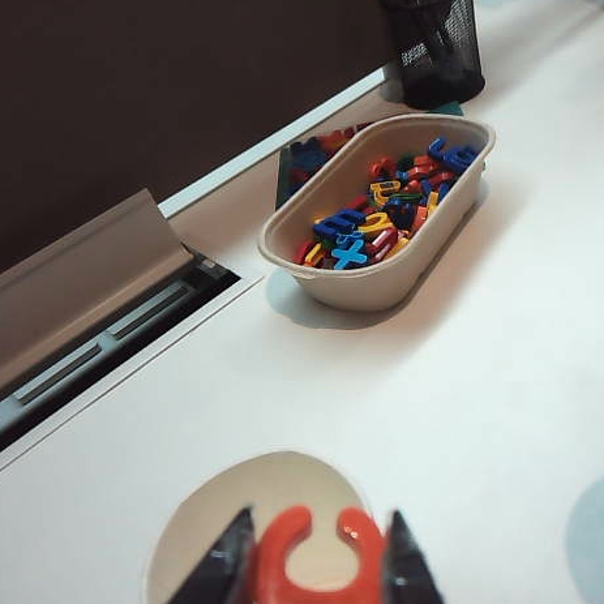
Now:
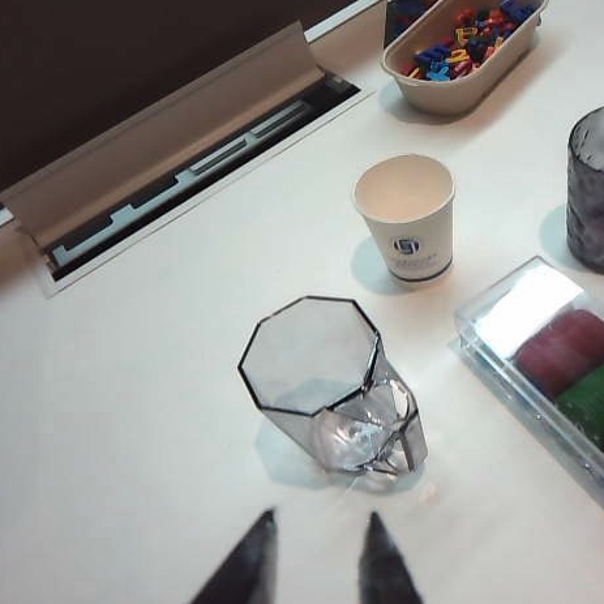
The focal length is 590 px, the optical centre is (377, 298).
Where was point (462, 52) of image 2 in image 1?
[381, 217]
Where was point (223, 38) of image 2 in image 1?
[32, 222]
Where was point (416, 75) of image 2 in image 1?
[316, 255]
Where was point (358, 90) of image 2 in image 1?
[237, 278]
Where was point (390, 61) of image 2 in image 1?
[274, 241]
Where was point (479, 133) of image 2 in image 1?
[422, 339]
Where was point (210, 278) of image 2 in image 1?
out of view
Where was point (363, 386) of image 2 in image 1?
out of view
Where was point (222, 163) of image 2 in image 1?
[16, 417]
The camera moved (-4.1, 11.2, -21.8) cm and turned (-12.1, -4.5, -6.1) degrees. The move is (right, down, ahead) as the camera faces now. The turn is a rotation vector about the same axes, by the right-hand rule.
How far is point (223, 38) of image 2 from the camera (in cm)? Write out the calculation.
Same point in image 1: (32, 222)
Lens distortion: small
With the camera's turn undone = (32, 222) rotated by (12.1, 4.5, 6.1) degrees = (91, 61)
Disparity in x = 91 - 223 = -132 px
Pixels from centre = 91 - 377 = -286 px
Depth = (focal length * move right - pixels from centre * move ahead) / disparity = (590 * (-4.1) - (-286) * (-21.8)) / (-132) = (-2419 - 6234.8) / (-132) = -8653.8 / (-132) = 65.6 cm
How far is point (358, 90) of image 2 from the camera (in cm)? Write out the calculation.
Same point in image 1: (237, 278)
Lens distortion: small
With the camera's turn undone = (237, 278) rotated by (12.1, 4.5, 6.1) degrees = (291, 139)
Disparity in x = 291 - 358 = -67 px
Pixels from centre = 291 - 377 = -86 px
Depth = (focal length * move right - pixels from centre * move ahead) / disparity = (590 * (-4.1) - (-86) * (-21.8)) / (-67) = (-2419 - 1874.8) / (-67) = -4293.8 / (-67) = 64.1 cm
